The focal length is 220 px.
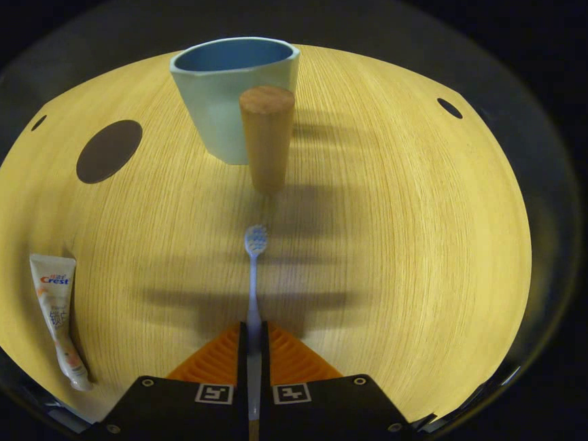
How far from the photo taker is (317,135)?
0.198 m

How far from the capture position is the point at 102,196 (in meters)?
0.157

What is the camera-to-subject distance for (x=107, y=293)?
0.134 m

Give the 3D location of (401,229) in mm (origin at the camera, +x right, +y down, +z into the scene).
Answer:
(99, 7, 183)

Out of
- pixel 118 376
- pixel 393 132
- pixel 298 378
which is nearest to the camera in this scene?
pixel 298 378

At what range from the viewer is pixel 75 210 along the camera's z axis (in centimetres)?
14.9

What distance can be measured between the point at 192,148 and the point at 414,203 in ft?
0.719

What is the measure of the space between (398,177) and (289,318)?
0.176m

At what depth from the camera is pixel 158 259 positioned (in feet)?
0.495

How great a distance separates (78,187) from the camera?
0.514 ft

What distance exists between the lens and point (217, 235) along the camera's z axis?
0.523 ft

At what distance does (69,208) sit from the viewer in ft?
0.487

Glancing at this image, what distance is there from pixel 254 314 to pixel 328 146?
176 millimetres

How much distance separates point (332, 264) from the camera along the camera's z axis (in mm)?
165

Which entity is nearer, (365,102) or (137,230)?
(137,230)

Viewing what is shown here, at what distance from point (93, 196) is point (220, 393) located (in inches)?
9.31

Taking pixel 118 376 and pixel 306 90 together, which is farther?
pixel 306 90

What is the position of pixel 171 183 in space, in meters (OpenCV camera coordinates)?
(-0.106, -0.039, 0.169)

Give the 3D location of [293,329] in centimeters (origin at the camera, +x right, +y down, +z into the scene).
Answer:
(0.3, 9.3, 14.8)

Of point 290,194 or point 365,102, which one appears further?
point 365,102

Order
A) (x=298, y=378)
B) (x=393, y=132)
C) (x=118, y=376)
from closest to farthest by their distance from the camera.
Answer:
(x=298, y=378)
(x=118, y=376)
(x=393, y=132)

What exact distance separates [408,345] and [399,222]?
5.20 inches

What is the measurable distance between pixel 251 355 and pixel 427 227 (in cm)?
19.4
